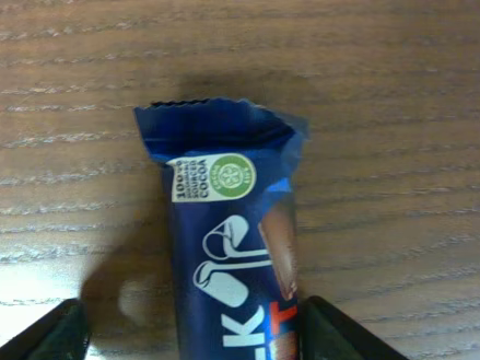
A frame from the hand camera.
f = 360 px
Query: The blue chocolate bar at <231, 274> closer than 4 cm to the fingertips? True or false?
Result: True.
